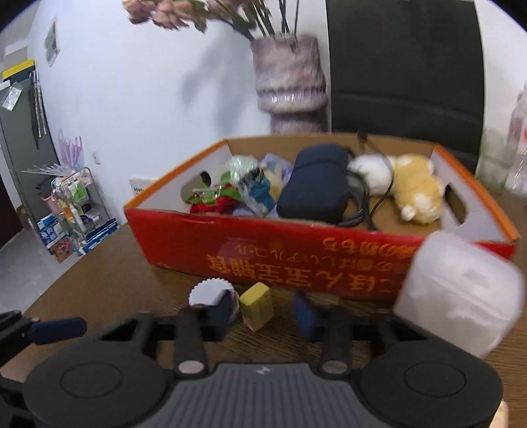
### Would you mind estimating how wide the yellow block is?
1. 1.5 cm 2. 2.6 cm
2.

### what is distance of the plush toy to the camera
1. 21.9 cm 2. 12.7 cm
1.

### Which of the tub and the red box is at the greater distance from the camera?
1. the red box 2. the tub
1.

